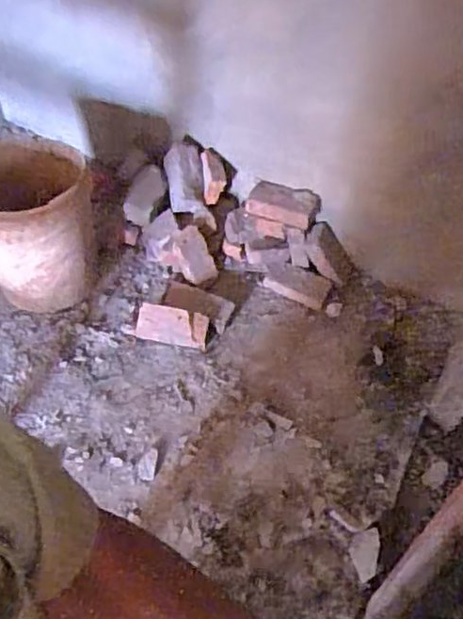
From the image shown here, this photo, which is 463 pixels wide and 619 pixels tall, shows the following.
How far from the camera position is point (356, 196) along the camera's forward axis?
1.611 m

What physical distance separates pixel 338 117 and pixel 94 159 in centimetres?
69.1

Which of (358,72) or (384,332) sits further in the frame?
(384,332)

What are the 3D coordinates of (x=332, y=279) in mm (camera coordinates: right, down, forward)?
(270, -79, 1674)

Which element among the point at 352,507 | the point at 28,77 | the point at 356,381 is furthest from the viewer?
the point at 28,77

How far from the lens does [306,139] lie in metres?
1.588

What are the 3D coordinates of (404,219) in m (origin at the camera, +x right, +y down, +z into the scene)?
(0.435, -0.226, 1.590)

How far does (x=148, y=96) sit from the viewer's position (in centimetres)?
169.3

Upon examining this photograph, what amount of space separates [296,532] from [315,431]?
23.8cm

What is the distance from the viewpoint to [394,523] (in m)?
1.361

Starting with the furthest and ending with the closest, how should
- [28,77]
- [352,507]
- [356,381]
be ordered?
1. [28,77]
2. [356,381]
3. [352,507]

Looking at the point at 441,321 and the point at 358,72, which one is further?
the point at 441,321

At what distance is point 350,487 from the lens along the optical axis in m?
1.407

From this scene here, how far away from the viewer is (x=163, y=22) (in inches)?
59.71

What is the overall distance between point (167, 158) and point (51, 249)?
1.553ft

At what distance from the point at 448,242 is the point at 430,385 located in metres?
0.357

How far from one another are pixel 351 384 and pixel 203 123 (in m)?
0.784

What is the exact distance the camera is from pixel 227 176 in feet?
5.611

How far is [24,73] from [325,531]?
1455mm

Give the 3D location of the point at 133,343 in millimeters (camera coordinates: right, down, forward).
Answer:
(-254, 89, 1607)

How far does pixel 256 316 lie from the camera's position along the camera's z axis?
168.1 cm

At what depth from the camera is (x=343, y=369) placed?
1590 mm

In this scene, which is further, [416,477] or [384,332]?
[384,332]
